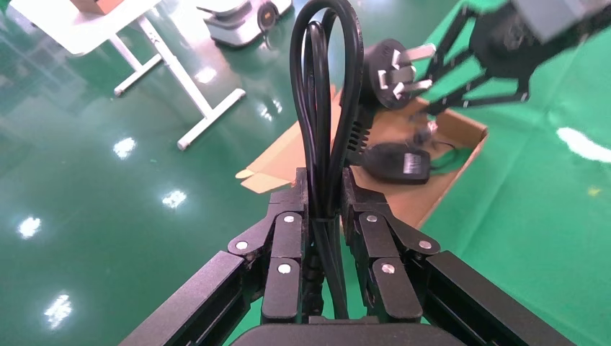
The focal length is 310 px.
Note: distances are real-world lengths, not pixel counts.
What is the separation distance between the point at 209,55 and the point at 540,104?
2.368 ft

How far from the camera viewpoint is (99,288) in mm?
523

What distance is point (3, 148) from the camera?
0.819 metres

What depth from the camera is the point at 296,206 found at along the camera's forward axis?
132mm

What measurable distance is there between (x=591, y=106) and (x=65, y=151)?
3.440 ft

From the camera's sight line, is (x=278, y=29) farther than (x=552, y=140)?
Yes

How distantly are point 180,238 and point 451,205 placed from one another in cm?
43.6

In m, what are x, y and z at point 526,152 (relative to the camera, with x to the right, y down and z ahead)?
(0.326, -0.036, 0.461)

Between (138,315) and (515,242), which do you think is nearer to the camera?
(515,242)

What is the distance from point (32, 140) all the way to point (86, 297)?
53.1 cm

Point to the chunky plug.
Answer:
[392,72]

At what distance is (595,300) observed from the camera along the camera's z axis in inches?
13.81

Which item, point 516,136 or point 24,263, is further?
point 24,263

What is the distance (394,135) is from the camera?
533 mm

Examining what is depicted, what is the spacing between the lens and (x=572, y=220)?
398 mm

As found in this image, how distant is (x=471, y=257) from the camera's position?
0.405 m

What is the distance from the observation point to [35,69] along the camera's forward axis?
3.328 feet

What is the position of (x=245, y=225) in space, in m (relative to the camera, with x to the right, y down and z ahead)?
(-0.100, 0.081, 0.515)
